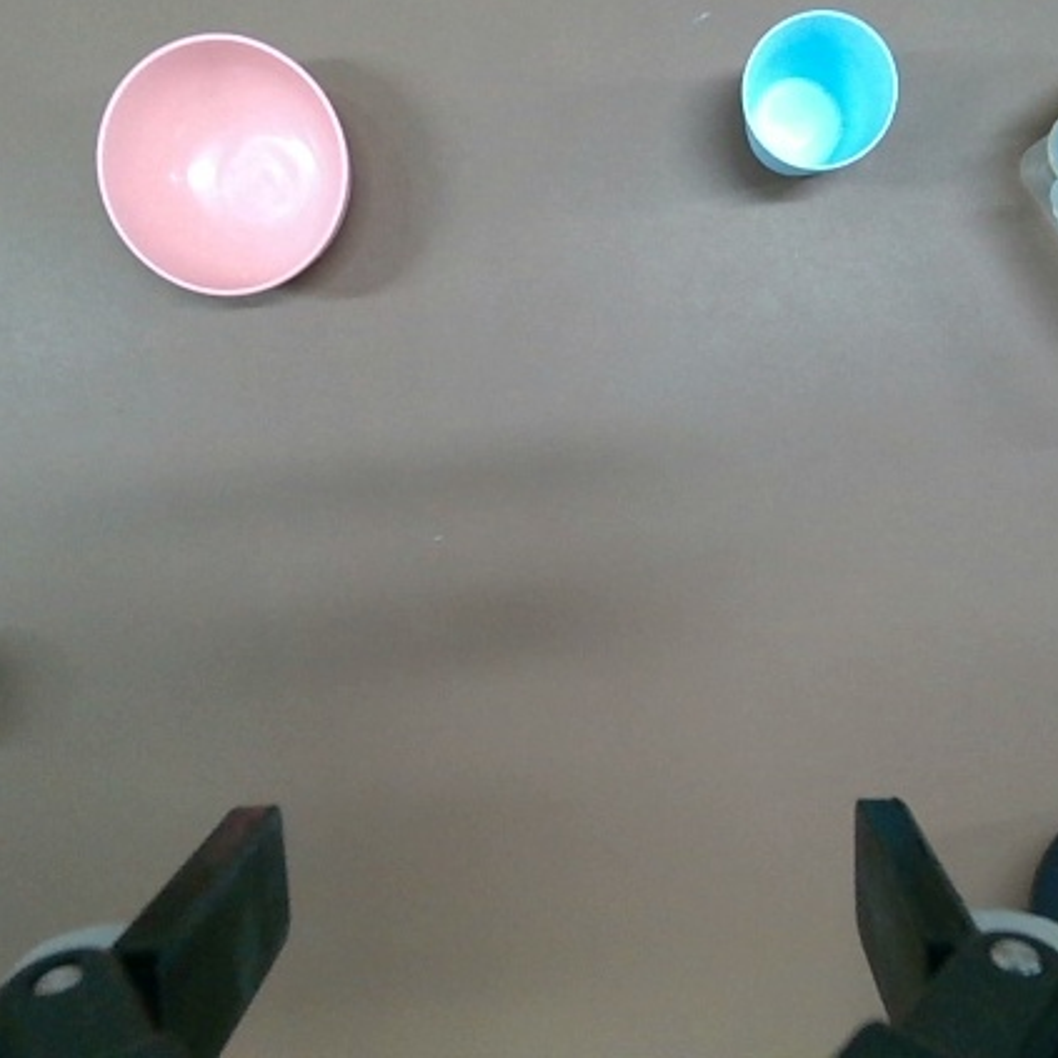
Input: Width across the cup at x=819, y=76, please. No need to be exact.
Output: Around 8 cm.
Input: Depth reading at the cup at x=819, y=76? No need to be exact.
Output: Around 54 cm.
